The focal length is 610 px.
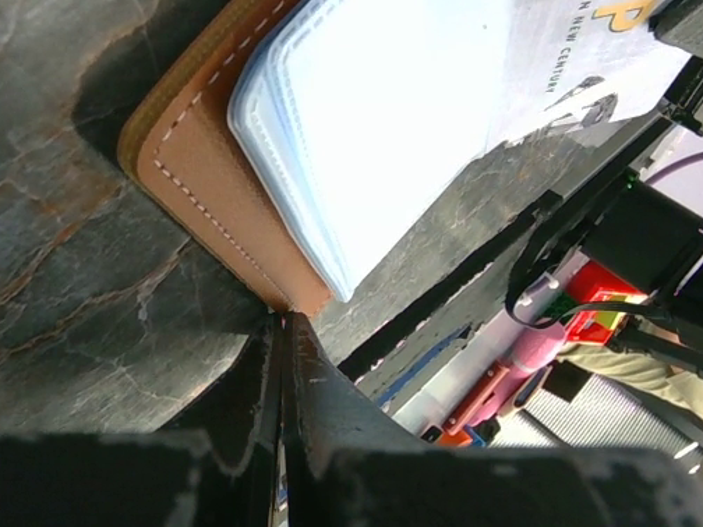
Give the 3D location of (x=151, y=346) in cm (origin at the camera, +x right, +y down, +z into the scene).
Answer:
(-3.9, 1.6, 11.3)

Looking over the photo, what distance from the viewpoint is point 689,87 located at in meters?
0.338

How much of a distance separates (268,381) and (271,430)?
1.7cm

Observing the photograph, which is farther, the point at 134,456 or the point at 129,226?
the point at 129,226

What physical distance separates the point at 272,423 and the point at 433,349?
27.6 centimetres

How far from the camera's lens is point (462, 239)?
0.247 m

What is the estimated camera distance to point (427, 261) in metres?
0.227

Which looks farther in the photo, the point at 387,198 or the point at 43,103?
the point at 387,198

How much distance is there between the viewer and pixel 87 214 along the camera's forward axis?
0.078 meters

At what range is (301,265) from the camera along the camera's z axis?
0.132 meters

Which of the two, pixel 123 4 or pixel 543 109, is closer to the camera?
pixel 123 4

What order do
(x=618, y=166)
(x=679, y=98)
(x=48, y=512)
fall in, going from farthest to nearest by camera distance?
(x=618, y=166) > (x=679, y=98) > (x=48, y=512)

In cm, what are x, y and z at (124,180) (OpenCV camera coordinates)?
(-3.1, -1.1, 7.9)

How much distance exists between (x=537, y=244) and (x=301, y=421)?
1.027ft

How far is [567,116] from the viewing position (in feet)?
0.516

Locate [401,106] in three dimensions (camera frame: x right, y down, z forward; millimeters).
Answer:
(9, -28, 109)

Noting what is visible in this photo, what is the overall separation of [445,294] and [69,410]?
0.215 m

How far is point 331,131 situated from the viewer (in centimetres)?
9.6

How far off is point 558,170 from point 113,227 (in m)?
0.264

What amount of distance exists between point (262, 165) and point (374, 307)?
5.12 inches

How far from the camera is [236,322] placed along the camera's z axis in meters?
0.136

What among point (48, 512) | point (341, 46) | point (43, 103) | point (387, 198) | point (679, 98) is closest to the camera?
point (48, 512)

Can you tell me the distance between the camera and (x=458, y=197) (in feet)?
0.671
